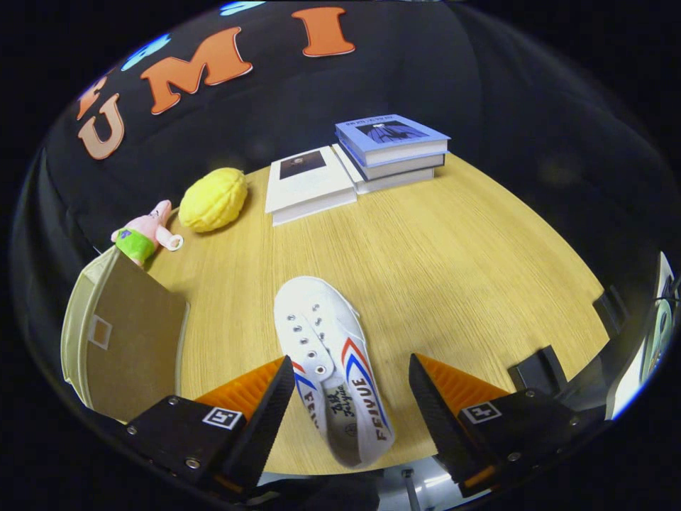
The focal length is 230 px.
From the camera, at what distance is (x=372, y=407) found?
5.66 inches

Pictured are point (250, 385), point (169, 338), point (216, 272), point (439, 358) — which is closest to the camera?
point (250, 385)

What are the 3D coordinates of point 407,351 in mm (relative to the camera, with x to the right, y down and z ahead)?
(69, 114, 215)

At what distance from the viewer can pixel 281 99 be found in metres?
0.529

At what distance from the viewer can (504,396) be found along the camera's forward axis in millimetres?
62

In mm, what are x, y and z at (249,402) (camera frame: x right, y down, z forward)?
(-44, 78, 83)

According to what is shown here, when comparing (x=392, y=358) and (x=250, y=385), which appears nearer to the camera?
(x=250, y=385)

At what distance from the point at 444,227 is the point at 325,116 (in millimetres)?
568

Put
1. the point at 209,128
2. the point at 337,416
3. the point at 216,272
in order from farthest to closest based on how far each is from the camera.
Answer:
the point at 209,128
the point at 216,272
the point at 337,416

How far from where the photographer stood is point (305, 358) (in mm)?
191

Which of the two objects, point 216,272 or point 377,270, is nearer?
point 377,270

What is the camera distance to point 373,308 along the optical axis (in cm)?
26.2

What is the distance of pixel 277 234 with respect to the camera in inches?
15.80

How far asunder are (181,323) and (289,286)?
21.1 centimetres

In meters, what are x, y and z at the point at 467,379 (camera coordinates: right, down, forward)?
(0.067, 0.075, 0.093)

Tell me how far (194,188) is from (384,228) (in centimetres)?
39.8

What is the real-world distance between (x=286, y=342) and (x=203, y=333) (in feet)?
0.557

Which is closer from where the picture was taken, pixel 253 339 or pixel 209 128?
pixel 253 339

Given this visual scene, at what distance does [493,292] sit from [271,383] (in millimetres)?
257

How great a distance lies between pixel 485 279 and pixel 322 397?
0.782 feet

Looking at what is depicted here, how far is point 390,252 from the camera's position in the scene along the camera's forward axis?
1.039 feet

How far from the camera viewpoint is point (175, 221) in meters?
0.567

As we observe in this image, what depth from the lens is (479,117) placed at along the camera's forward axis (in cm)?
62.7
